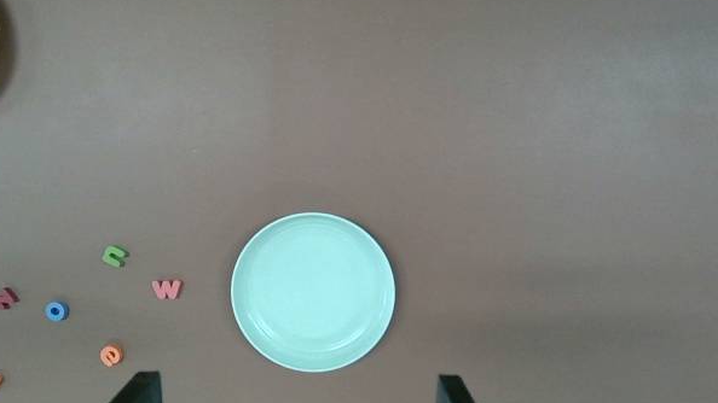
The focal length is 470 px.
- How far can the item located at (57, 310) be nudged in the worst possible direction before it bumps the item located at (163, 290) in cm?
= 11.7
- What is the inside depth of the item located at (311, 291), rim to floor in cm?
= 1.8
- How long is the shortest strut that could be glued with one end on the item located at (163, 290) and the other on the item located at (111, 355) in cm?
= 8.9
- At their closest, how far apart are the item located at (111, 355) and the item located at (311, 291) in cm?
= 16.7
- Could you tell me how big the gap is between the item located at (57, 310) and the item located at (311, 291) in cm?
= 22.3
